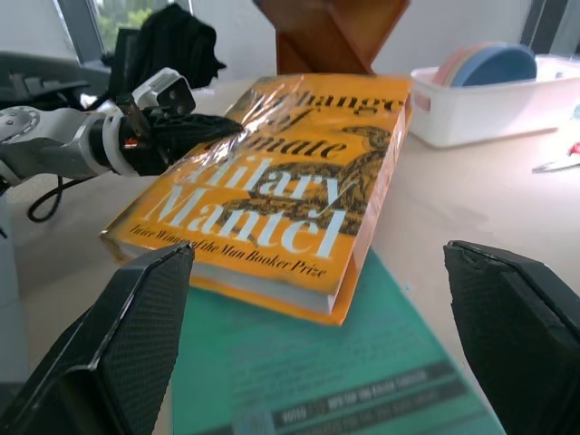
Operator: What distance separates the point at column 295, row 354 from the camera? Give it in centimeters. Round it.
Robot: 24 centimeters.
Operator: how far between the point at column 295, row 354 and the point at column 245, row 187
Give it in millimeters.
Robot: 125 millimeters.
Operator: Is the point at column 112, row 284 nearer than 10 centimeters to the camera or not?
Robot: Yes.
